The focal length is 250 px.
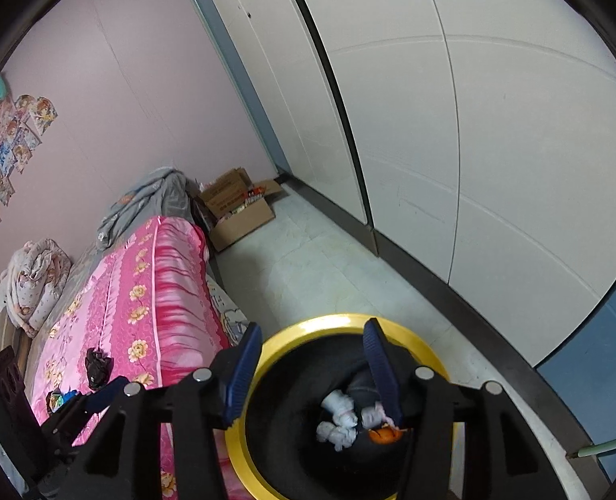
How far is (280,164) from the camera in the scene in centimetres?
164.2

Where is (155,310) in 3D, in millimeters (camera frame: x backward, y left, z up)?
(-412, 306, -115)

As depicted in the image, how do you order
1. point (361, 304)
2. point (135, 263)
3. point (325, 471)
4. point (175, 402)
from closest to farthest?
point (175, 402) < point (325, 471) < point (135, 263) < point (361, 304)

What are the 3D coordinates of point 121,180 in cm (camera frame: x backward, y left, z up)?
(-130.9, 130.1, 50.6)

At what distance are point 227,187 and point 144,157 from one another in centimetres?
67.5

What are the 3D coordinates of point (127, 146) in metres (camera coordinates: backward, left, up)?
(-1.221, 1.208, 0.716)

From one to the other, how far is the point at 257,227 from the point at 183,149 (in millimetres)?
770

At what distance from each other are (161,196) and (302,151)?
0.729 metres

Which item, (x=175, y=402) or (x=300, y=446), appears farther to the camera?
(x=300, y=446)

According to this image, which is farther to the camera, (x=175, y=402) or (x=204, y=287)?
(x=204, y=287)

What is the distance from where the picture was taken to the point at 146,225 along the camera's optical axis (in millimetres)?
782

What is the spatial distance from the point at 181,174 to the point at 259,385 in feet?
5.360

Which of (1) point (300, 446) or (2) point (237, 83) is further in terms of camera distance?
(2) point (237, 83)

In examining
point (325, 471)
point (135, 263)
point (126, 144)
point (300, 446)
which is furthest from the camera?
point (126, 144)

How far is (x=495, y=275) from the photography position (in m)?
0.422

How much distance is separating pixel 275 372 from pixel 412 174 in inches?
20.08

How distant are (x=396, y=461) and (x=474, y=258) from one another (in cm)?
45.9

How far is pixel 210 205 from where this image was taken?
4.717 ft

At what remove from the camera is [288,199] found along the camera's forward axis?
1687mm

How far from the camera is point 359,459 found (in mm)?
328

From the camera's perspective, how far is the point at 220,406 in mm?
66

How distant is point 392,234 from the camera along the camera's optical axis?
2.624ft

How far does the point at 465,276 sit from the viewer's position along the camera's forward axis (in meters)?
0.532
